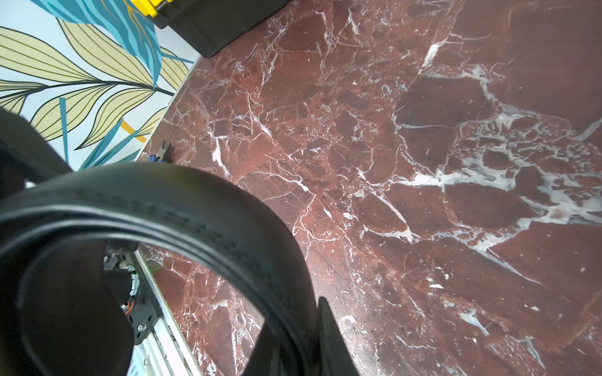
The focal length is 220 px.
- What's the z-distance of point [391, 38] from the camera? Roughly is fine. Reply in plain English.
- Estimated at 323 mm.
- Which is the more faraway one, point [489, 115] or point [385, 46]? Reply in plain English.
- The more distant is point [385, 46].
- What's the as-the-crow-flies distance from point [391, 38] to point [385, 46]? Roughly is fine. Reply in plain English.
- About 14 mm.
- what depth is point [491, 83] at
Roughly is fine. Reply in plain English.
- It's 259 mm away.
